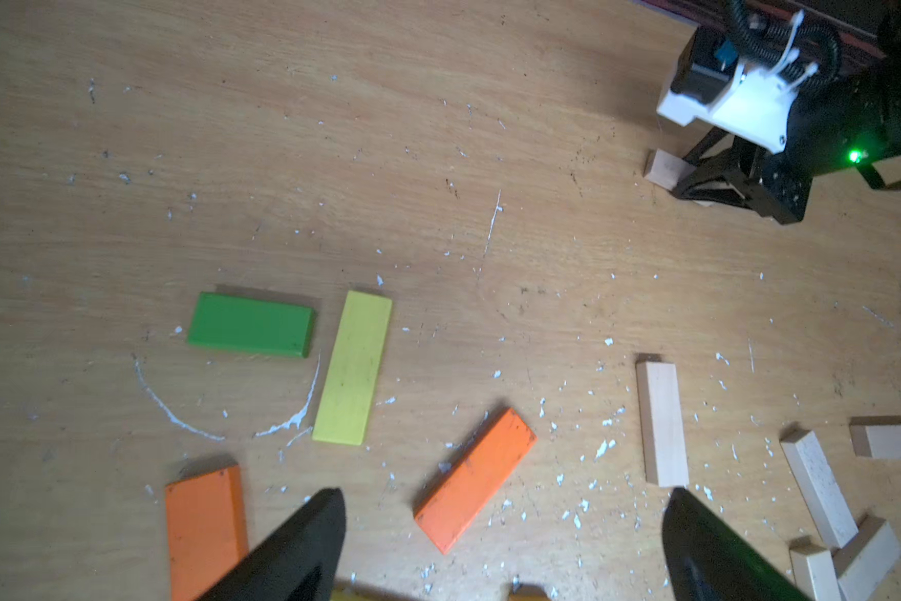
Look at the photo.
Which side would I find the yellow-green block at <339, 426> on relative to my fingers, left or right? My answer: left.
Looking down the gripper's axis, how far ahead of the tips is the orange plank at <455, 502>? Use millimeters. 81 millimeters forward.
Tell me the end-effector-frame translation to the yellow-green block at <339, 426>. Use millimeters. It's 95 millimeters left, 65 millimeters down and 94 millimeters forward in the gripper's frame.
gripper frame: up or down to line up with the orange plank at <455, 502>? For pointing at the orange plank at <455, 502>, the required vertical shift in the tool frame is down.
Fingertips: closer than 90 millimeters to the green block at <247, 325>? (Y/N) N.
